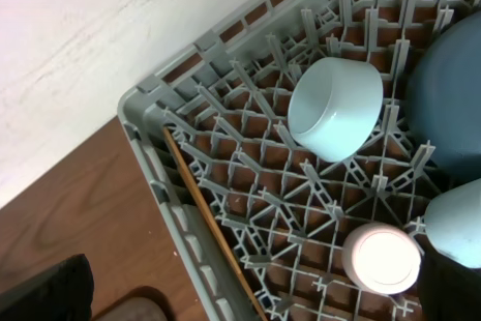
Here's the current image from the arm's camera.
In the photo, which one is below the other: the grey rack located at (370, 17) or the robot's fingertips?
The robot's fingertips.
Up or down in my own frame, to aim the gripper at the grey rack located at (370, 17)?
Up.
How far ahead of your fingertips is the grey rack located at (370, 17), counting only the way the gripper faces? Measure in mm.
About 343 millimeters.
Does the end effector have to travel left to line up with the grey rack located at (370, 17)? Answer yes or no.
No.
